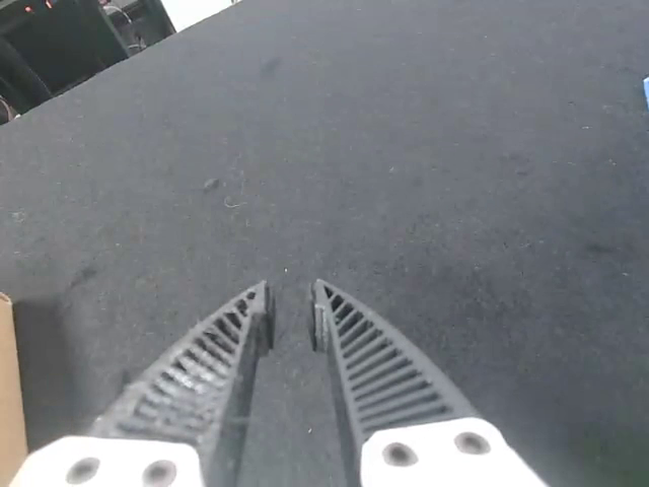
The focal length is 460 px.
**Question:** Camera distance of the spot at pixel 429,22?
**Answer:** The spot at pixel 429,22 sits about 31.3cm away.

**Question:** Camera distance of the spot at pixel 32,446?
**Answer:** The spot at pixel 32,446 sits about 21.4cm away.

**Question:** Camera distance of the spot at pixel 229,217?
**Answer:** The spot at pixel 229,217 sits about 26.3cm away.

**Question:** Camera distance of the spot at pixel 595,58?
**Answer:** The spot at pixel 595,58 sits about 26.1cm away.

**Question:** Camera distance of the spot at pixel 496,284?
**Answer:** The spot at pixel 496,284 sits about 20.3cm away.

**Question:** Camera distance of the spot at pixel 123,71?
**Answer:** The spot at pixel 123,71 sits about 37.3cm away.

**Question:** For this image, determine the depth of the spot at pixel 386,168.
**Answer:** About 25.4cm from the camera.

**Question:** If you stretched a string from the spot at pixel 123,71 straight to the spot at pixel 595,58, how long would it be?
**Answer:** Roughly 33.5cm in a straight line.

